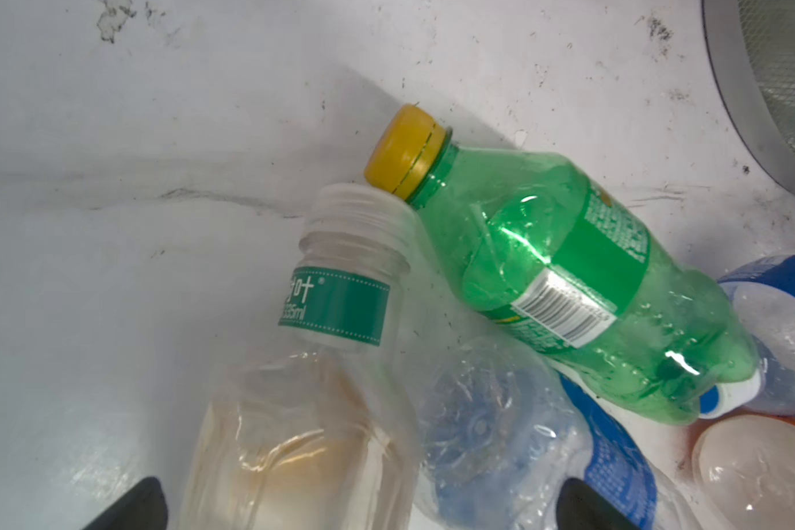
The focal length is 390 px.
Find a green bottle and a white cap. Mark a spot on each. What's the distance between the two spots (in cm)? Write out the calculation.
Green bottle: pixel (553, 261), depth ≈ 12.4 cm
White cap: pixel (729, 395), depth ≈ 15.8 cm
Gap across the image ≈ 10.2 cm
Depth gap = 15.8 - 12.4 = 3.4 cm
Total distance = sqrt(gap across the image^2 + depth gap^2) = sqrt(10.2^2 + 3.4^2) = 10.8 cm
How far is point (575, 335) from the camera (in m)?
0.135
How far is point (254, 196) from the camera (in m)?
0.149
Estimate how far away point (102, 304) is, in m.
0.133
